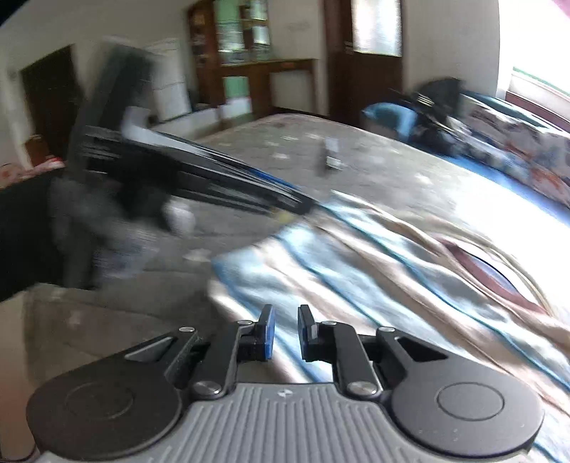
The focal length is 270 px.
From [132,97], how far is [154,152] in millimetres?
36

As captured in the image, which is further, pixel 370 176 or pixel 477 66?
pixel 477 66

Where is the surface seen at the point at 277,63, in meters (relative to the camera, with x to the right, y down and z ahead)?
(-0.069, -1.741, 2.085)

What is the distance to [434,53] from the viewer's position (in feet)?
4.33

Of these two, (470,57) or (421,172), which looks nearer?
(421,172)

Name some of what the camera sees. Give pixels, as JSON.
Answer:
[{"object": "dark sleeve", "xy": [22, 232]}]

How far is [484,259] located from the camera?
0.23 metres

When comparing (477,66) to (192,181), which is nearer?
(192,181)

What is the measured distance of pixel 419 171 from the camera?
0.38 meters

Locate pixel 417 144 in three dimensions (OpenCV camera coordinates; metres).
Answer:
(0.723, -0.553, 1.235)

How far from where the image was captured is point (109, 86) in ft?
0.34

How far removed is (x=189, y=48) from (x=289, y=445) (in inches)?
210.34

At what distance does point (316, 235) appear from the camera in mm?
263

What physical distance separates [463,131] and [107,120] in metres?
1.64

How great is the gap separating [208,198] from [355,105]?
2.63 m

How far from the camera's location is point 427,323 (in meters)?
0.18

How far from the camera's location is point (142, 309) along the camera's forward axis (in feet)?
0.72

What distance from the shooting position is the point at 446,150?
1159 mm
